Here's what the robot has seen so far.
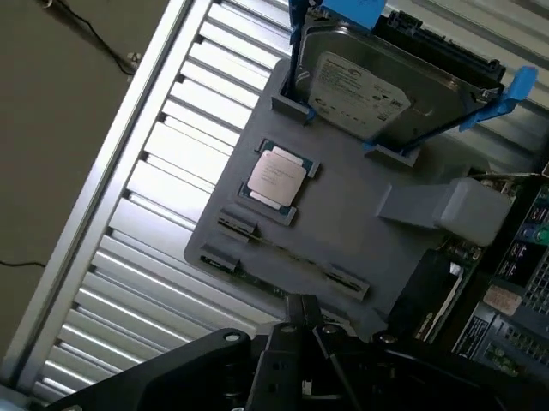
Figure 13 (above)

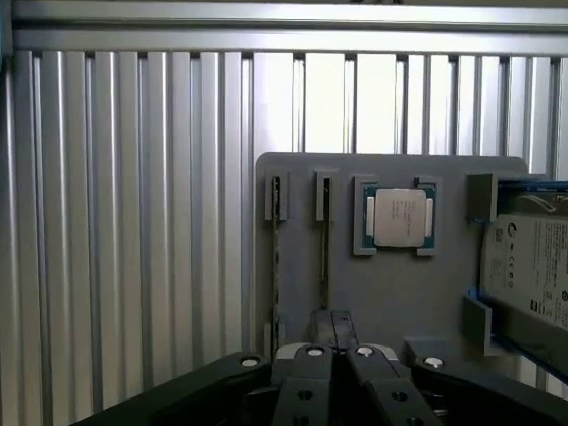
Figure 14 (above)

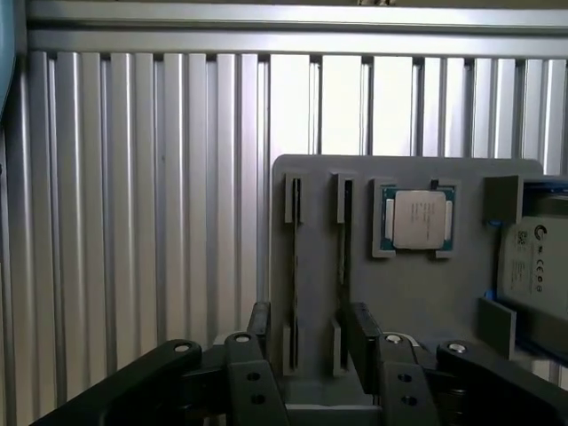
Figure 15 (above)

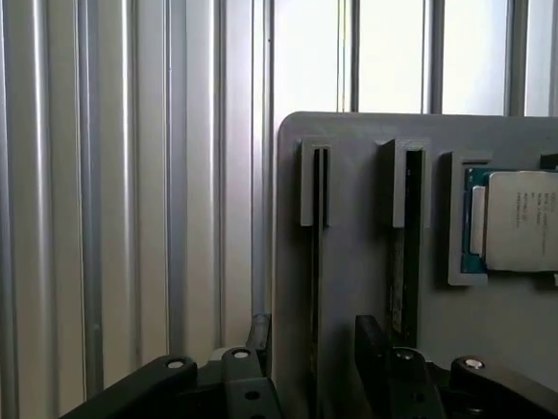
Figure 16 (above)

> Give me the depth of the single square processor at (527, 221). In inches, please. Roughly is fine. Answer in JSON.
{"result_in": 6}
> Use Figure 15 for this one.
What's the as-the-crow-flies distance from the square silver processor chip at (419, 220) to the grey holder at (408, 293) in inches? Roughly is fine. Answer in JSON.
{"result_in": 2}
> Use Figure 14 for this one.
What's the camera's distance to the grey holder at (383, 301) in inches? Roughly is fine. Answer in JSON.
{"result_in": 12}
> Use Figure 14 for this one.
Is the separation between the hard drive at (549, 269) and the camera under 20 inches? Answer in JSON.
{"result": true}
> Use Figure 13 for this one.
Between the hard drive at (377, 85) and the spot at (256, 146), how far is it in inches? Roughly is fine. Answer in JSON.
{"result_in": 5}
